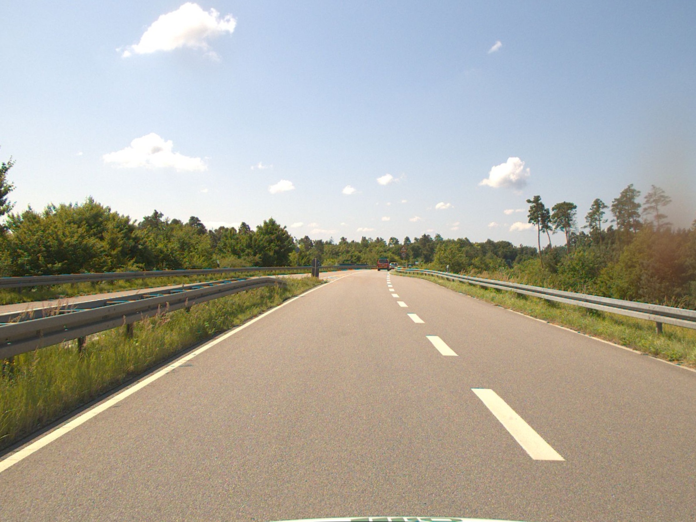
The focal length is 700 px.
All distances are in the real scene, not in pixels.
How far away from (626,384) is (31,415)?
6.93 metres

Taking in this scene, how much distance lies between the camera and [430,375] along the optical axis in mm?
9477

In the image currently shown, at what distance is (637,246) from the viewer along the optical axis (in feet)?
216

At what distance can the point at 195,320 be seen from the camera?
47.1ft

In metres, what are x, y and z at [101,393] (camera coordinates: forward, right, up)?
(7.91, -2.74, -1.40)

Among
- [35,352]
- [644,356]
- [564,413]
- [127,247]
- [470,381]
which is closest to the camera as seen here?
[564,413]

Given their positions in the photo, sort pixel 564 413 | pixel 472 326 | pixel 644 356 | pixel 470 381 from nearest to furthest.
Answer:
pixel 564 413 < pixel 470 381 < pixel 644 356 < pixel 472 326

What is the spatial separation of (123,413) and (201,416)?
791 millimetres

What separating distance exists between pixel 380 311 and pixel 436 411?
1382cm

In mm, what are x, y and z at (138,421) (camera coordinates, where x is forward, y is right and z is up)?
(6613, -1951, -1426)

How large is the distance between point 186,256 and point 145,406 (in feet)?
168

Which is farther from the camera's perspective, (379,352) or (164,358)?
(379,352)

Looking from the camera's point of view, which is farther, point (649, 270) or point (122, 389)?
point (649, 270)

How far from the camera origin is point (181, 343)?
1187 centimetres

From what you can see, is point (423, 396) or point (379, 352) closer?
point (423, 396)

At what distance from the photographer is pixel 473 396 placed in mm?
7946

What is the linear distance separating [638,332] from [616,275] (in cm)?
6183

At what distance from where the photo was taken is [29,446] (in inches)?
227

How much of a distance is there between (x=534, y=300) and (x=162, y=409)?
1705 cm

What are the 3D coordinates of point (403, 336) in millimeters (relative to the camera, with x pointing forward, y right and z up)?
(14287, 1131, -1456)

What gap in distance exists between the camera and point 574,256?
7884 cm

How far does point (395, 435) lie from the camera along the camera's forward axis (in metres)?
6.08

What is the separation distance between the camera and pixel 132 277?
32.7m
